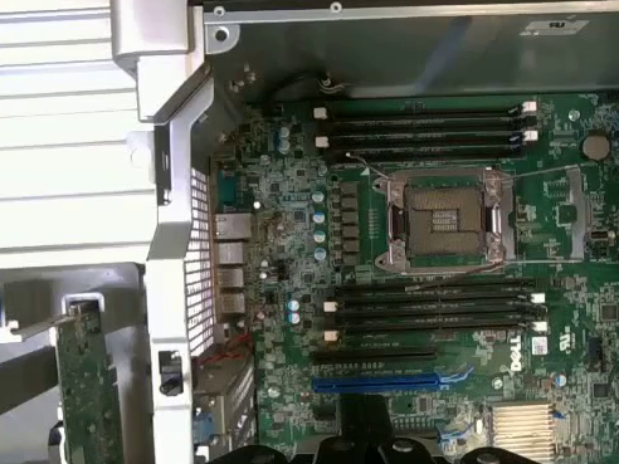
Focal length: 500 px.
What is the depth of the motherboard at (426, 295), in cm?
36.4
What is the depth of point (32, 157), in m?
0.385
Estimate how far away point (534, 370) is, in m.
0.363
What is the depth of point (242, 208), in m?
0.355
